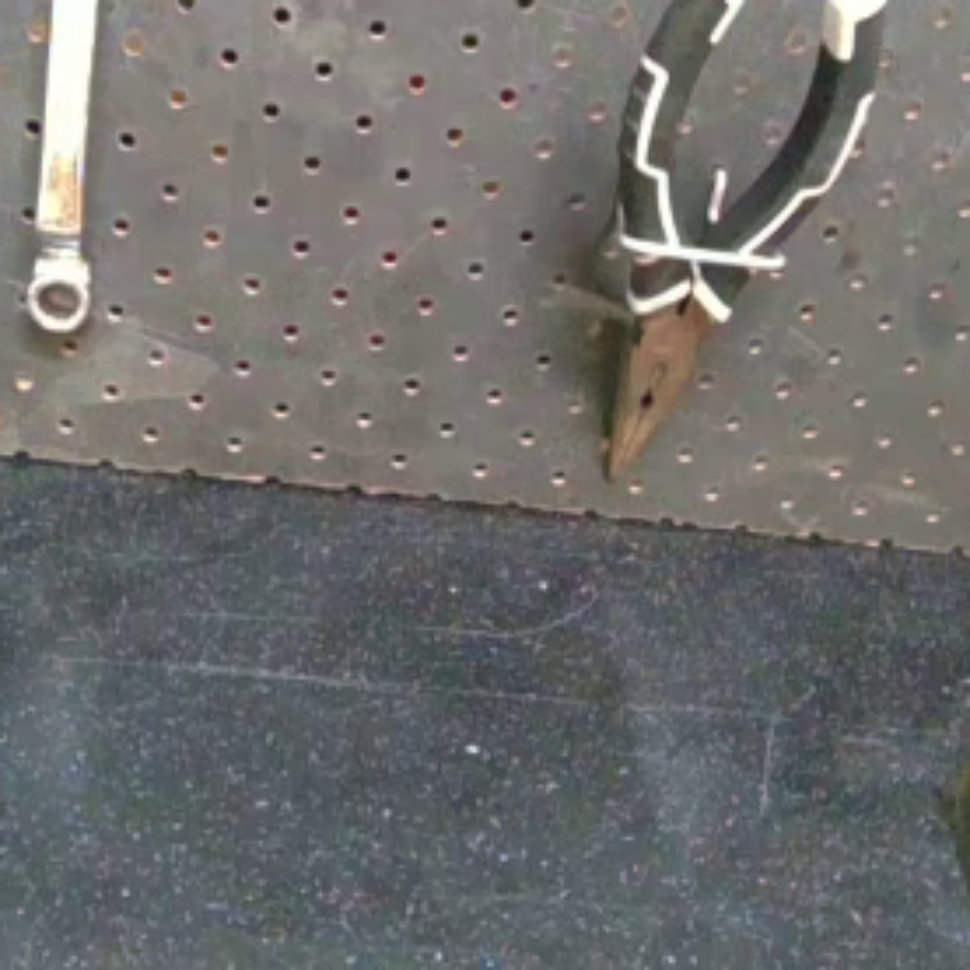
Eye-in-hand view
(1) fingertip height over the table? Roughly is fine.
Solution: 16 cm
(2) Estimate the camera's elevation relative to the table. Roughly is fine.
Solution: 24 cm
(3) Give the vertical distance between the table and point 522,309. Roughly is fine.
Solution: 7 cm
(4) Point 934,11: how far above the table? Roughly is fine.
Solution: 18 cm
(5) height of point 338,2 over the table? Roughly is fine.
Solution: 15 cm
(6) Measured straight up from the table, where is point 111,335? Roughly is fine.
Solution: 5 cm
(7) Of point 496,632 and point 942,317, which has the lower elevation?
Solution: Point 496,632
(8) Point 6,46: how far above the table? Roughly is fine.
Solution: 13 cm
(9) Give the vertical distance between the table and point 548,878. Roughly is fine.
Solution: 0 cm
